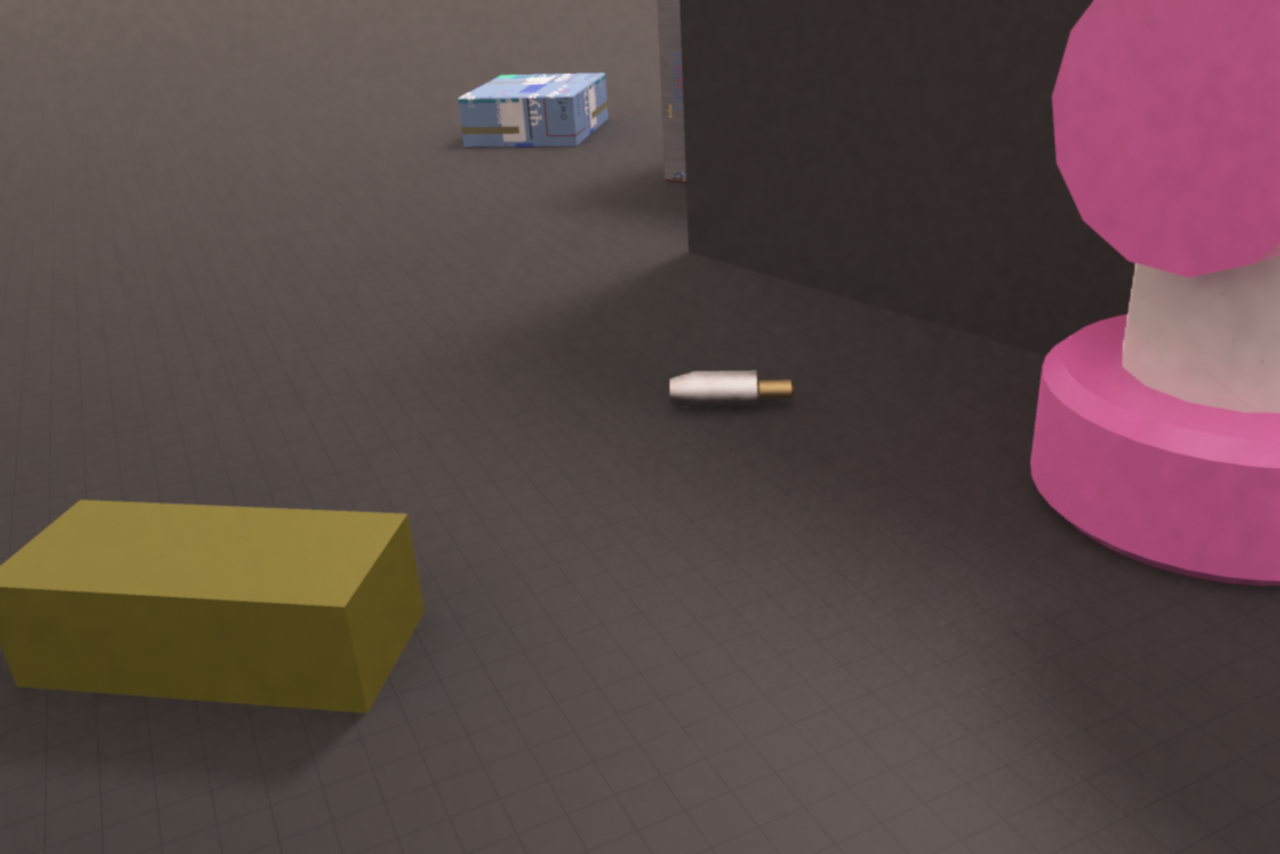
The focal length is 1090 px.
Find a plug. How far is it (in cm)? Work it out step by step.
Location: (725, 390)
Edges: (670, 390), (793, 390)
Span in the image = 793 - 670 = 123 px
Physical span ~ 3.6 cm
Depth = focal length * physical span / span in the image = 1090 * 3.6 / 123 = 31.9 cm
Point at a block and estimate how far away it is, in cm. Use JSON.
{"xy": [213, 603], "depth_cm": 20.8}
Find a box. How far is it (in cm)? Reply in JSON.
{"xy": [534, 110], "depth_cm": 66.0}
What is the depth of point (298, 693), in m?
0.215
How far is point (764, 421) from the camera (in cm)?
31.9
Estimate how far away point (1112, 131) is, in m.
0.225
